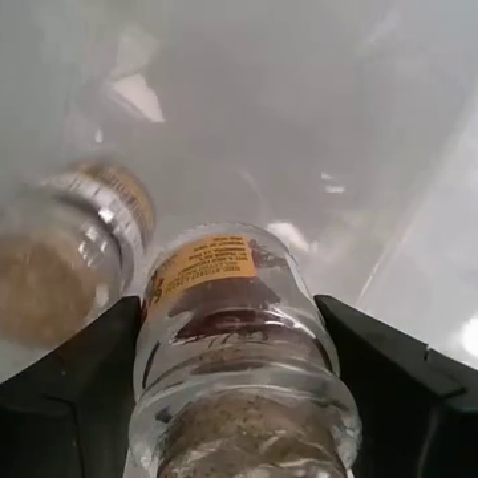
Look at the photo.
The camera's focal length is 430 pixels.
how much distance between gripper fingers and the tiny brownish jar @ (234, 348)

Approximately 36 millimeters.

